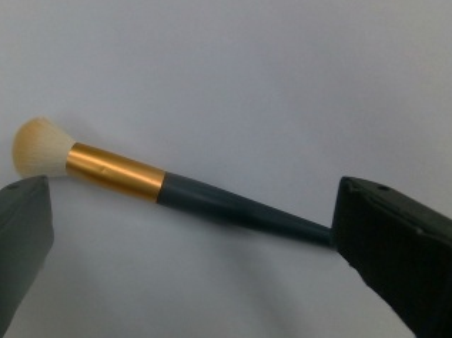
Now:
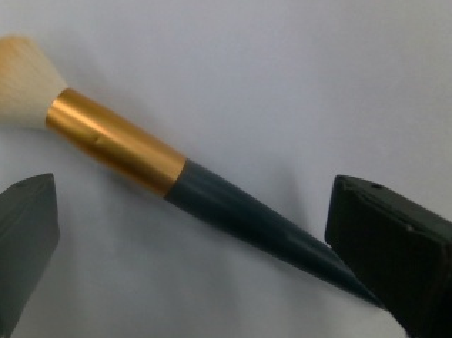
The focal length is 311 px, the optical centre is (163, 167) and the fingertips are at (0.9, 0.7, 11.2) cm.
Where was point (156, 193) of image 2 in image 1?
[149, 200]
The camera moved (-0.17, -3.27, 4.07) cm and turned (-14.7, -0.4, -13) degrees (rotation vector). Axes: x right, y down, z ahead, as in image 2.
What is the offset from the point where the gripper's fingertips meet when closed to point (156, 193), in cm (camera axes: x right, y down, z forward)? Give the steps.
Match in image 1: (149, 200)
Lens distortion: small
With the camera's turn undone = (149, 200) rotated by (14.7, 0.4, 13) degrees = (153, 117)
Disparity in y = 117 − 193 = -76 px
Pixels from centre = 117 − 167 = -50 px
Depth = (focal length × move down − pixels from centre × move ahead) / disparity = (311 × (-3.27) − (-50) × 4.07) / (-76) = (-1016.97 − (-203.5)) / (-76) = -813.47 / (-76) = 10.7 cm
Right of the camera = (x − centre x) × depth / focal length = (156 − 163) × 10.7 / 311 = -0.2 cm
Down from the camera = (y − centre y) × depth / focal length = (193 − 167) × 10.7 / 311 = 0.9 cm
Offset = (right, down, depth) − fingertips = (-0.2, 0.9, 10.7) − (0.9, 0.7, 11.2) = (-1.1, 0.2, -0.5) cm
Is that point where the fingertips would close? yes
